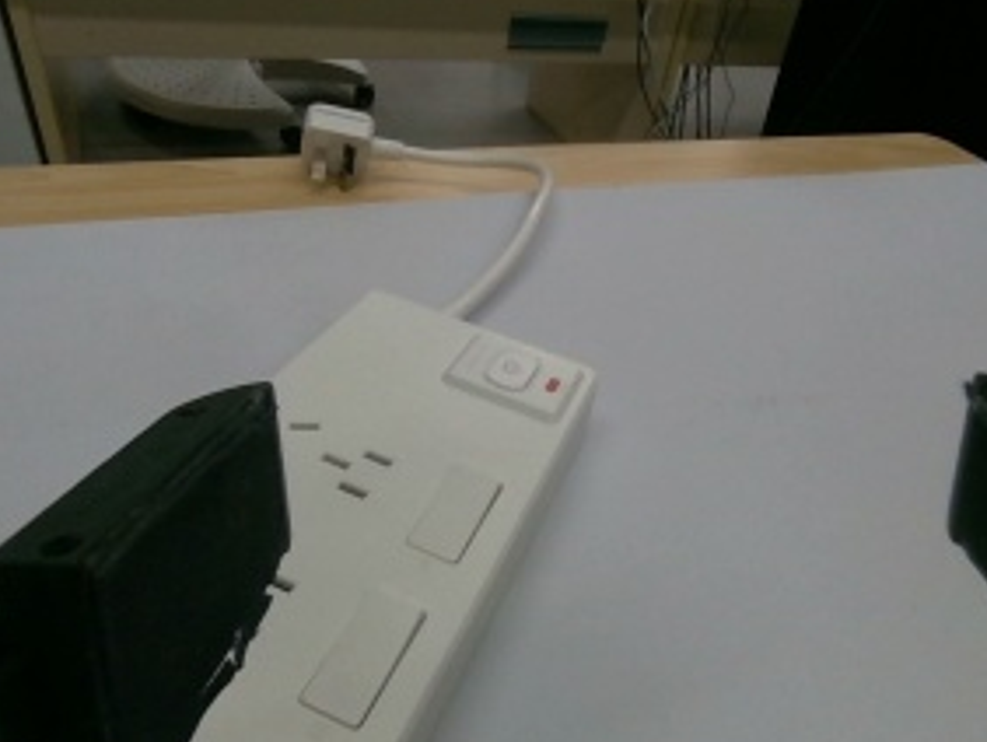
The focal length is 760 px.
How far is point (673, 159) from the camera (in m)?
0.50
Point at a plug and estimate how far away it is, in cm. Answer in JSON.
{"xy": [334, 127], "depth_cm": 39.2}
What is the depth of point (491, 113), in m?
2.00
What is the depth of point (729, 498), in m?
0.25
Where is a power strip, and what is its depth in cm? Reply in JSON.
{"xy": [432, 411], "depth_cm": 22.3}
